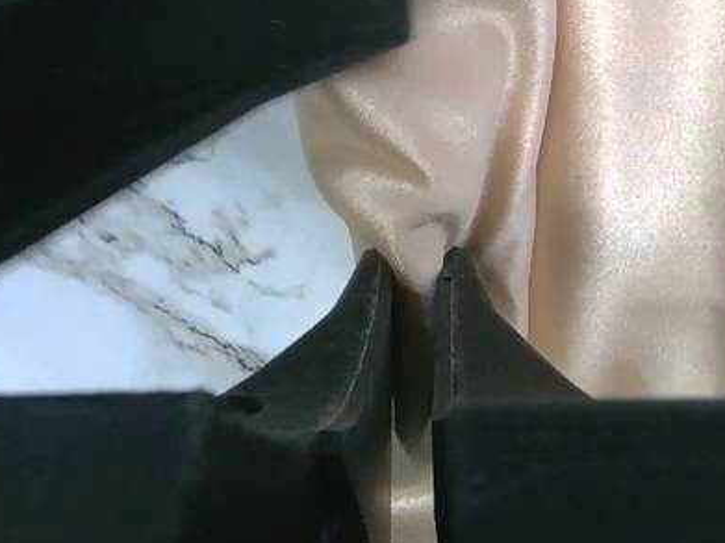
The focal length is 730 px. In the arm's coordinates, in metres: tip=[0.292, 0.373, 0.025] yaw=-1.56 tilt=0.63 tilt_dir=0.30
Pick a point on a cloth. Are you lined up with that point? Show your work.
Cloth: at (711, 93)
Where the gripper would land if lowered straight down: (435, 250)
Error right in the picture: about 0.054 m
Error up in the picture: about 0.035 m
Picture right, in the arm's axes = (cos(yaw), sin(yaw)) = (cos(-1.56), sin(-1.56)) = (0.011, -1.000)
Picture up, in the arm's axes = (-sin(yaw), cos(yaw)) = (1.000, 0.011)
Move = error right * picture right + error up * picture up = 0.054 * (0.011, -1.000) + 0.035 * (1.000, 0.011) = (0.036, -0.054) m
New position = tip + move = (0.292, 0.373) + (0.036, -0.054) = (0.328, 0.319) m
Distance to move = sqrt(0.036^2 + (-0.054)^2) = 0.065 m
Lined up (within 0.02 m)? 0.065 >= 0.02, so no
